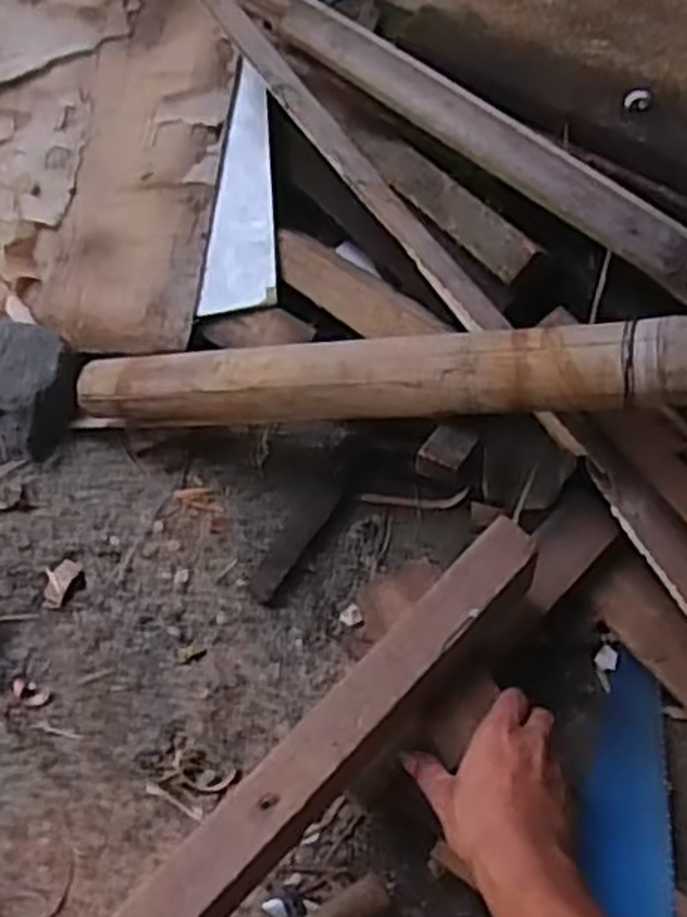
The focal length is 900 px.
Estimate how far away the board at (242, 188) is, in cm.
88.1
